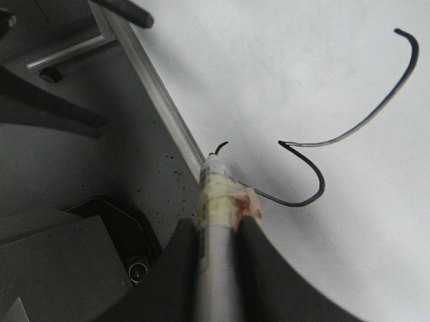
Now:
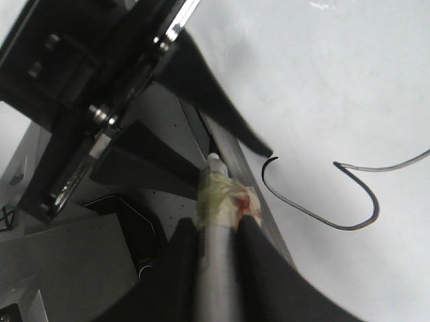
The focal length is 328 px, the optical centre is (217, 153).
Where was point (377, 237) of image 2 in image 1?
[324, 211]
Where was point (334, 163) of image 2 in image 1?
[279, 142]
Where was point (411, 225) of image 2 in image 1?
[354, 195]
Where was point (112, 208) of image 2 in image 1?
[96, 210]
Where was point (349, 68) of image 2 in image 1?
[283, 46]
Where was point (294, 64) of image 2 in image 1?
[233, 47]
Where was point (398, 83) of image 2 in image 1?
[328, 57]
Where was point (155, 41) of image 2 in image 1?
moved
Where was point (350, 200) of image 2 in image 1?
[297, 177]
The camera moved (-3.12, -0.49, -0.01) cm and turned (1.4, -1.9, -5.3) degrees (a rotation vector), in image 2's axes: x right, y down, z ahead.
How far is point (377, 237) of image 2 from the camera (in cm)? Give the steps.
In image 1: (324, 211)
Lens distortion: small
With the camera's turn undone = (324, 211) rotated by (-1.4, 1.9, 5.3) degrees = (330, 230)
Parallax in x = 330 - 377 = -47 px
Pixels from centre = 330 - 217 = 113 px
Depth = (focal length * move right - pixels from centre * move ahead) / parallax = (328 * (-3.12) - 113 * (-0.01)) / (-47) = (-1023.36 - (-1.13)) / (-47) = -1022.23 / (-47) = 21.7 cm
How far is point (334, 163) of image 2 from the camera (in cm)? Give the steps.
In image 1: (279, 142)
Lens distortion: small
With the camera's turn undone = (279, 142) rotated by (-1.4, 1.9, 5.3) degrees = (291, 156)
Parallax in x = 291 - 334 = -43 px
Pixels from centre = 291 - 217 = 74 px
Depth = (focal length * move right - pixels from centre * move ahead) / parallax = (328 * (-3.12) - 74 * (-0.01)) / (-43) = (-1023.36 - (-0.74)) / (-43) = -1022.62 / (-43) = 23.8 cm
